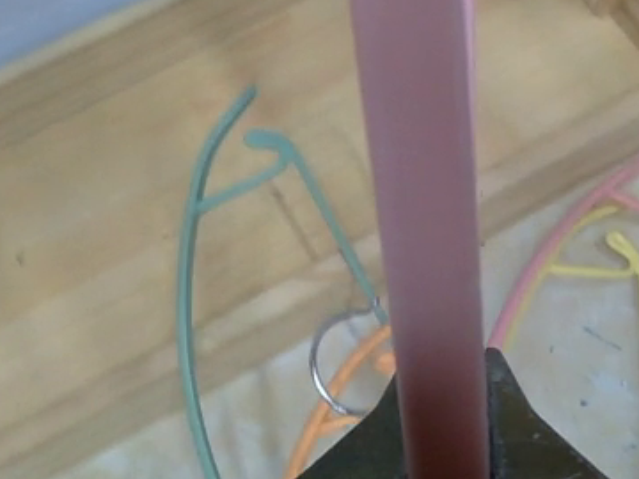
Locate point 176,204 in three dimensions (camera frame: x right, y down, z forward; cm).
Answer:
(-8.7, -2.1, 50.6)

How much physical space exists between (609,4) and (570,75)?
0.057m

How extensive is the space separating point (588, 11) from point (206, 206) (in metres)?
0.283

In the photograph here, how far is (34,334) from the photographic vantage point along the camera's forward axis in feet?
1.607

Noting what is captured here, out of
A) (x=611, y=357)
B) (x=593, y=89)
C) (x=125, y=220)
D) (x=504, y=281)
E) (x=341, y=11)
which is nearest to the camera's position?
(x=611, y=357)

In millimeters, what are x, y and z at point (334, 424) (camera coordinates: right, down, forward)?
(9, 103, 430)

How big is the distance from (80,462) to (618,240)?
33.1 centimetres

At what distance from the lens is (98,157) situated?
1.752 ft

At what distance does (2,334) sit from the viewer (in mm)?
495

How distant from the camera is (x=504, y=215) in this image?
43.8cm

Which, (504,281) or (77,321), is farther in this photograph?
(77,321)

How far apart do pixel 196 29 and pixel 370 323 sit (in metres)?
0.236

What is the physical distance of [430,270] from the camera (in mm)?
67

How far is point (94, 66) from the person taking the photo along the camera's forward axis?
0.532 m

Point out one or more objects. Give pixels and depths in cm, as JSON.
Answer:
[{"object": "pink bar", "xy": [412, 162], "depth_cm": 6.3}]

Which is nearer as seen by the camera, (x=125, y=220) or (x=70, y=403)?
(x=70, y=403)

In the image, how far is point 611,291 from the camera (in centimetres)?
42.4

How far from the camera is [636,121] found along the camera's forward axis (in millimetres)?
415
